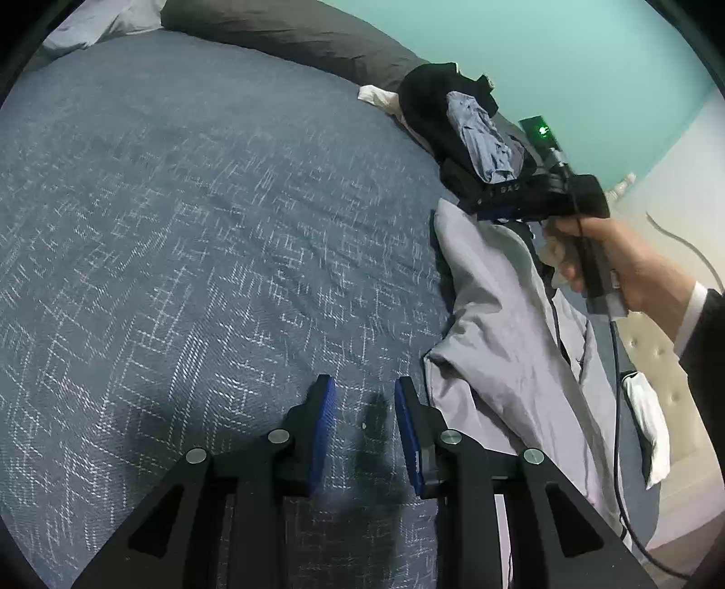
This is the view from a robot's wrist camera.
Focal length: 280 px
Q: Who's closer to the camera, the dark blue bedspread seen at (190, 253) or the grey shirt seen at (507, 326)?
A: The dark blue bedspread is nearer the lens.
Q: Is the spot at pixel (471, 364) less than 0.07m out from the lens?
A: no
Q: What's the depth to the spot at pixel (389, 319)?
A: 179mm from the camera.
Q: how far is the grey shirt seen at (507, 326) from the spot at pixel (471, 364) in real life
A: Around 58mm, point to point.
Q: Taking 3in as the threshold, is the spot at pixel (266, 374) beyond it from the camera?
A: yes
